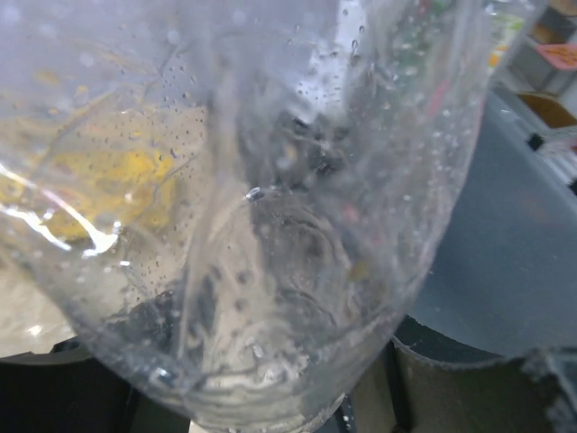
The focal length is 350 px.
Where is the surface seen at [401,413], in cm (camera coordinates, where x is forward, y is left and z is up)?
(6.4, -2.0, -3.6)

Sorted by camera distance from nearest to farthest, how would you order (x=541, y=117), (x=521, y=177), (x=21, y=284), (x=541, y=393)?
(x=541, y=393)
(x=21, y=284)
(x=521, y=177)
(x=541, y=117)

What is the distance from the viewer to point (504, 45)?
0.619m

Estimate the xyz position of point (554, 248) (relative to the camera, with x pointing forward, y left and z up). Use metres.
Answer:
(0.519, -0.388, -0.043)

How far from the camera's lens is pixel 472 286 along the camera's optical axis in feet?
1.521

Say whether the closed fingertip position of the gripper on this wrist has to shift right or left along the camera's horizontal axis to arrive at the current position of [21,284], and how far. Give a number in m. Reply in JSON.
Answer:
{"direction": "left", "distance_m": 0.308}

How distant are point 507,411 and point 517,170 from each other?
690 millimetres

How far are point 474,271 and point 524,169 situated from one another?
0.870 feet

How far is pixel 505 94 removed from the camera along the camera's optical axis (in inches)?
29.30

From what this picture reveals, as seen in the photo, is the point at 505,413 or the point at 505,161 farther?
the point at 505,161

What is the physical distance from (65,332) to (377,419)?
407 mm

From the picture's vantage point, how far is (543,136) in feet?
2.136

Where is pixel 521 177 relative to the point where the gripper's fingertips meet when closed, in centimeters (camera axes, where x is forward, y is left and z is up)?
(45.6, -40.3, 9.8)

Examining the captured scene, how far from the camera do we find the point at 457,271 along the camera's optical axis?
47.5 centimetres

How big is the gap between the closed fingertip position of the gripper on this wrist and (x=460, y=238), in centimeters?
43.6

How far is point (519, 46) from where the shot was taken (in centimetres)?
63.0

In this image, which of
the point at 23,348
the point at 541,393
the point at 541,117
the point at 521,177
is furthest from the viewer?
the point at 541,117

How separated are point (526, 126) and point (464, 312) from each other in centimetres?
46.1

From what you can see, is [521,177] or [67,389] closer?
[67,389]

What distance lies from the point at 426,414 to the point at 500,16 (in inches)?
28.50

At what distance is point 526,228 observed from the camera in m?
0.535

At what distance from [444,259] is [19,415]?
50.1 cm

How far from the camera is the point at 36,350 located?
0.364 metres

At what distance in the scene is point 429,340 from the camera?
78 mm

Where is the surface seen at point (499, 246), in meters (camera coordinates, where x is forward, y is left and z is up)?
(0.508, -0.299, -0.040)

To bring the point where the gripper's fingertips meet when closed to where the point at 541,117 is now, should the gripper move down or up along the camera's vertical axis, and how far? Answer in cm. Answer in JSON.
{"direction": "up", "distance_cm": 23.1}

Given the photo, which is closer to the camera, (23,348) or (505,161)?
(23,348)
